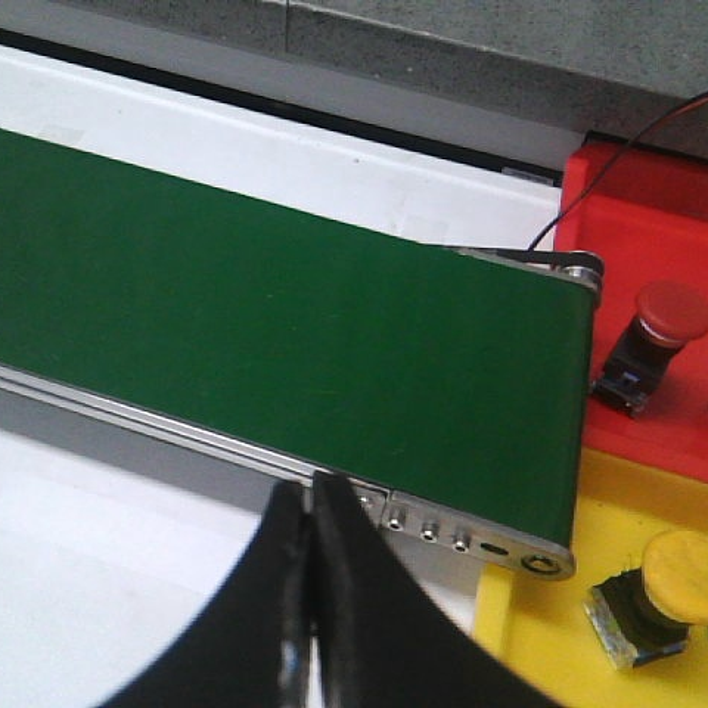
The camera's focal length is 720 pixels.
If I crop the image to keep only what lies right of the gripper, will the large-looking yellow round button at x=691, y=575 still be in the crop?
yes
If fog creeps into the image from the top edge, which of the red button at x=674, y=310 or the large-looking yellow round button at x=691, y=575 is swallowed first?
the red button
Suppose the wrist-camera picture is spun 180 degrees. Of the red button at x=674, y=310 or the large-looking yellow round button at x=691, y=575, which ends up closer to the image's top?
the large-looking yellow round button
